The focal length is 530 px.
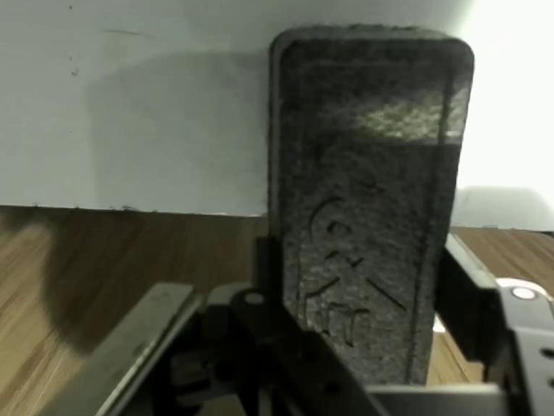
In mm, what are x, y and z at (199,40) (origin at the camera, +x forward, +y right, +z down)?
(197, -29, -62)

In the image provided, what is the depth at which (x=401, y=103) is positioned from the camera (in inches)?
5.64

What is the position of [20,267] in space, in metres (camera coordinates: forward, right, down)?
(0.715, -0.348, 0.080)

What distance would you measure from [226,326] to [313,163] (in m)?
0.06

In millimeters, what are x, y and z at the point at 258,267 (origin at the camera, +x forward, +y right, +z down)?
(143, -5, 16)

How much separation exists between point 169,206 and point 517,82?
14.2cm

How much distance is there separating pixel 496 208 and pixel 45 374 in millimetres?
469

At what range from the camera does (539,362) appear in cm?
9.5

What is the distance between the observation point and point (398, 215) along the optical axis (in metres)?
0.15

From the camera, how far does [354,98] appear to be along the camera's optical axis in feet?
0.47

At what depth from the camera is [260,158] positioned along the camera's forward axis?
21.1cm

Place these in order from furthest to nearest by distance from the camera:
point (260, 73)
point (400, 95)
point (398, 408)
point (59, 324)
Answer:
point (59, 324) > point (260, 73) > point (400, 95) > point (398, 408)

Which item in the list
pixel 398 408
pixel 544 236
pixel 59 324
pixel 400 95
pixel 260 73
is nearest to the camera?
pixel 398 408

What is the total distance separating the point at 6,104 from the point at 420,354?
6.88 inches

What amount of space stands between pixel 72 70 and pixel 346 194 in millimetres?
117

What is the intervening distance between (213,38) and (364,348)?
12.1 centimetres

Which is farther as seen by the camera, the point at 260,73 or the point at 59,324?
the point at 59,324

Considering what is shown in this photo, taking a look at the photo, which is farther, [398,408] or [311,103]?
[311,103]

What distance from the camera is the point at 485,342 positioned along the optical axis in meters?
0.13

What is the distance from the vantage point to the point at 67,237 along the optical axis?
0.82 metres

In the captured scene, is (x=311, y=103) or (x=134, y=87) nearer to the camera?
(x=311, y=103)

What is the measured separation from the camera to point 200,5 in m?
0.19

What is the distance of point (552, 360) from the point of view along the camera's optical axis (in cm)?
9.5
